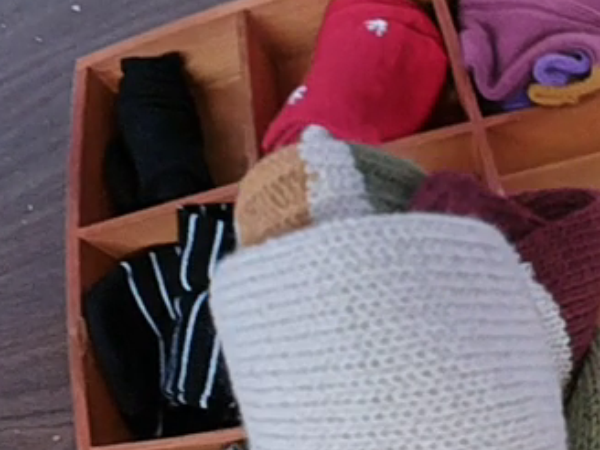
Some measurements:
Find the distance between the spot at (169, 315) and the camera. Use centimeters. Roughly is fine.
Approximately 25 cm.
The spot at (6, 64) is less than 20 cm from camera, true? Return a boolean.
False
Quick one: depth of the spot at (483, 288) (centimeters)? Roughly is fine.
It's 6 cm away.
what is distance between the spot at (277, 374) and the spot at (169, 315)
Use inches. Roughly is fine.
Close to 7 in.
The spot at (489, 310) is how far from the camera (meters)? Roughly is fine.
The depth is 0.06 m.
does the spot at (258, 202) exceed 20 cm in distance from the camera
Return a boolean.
False
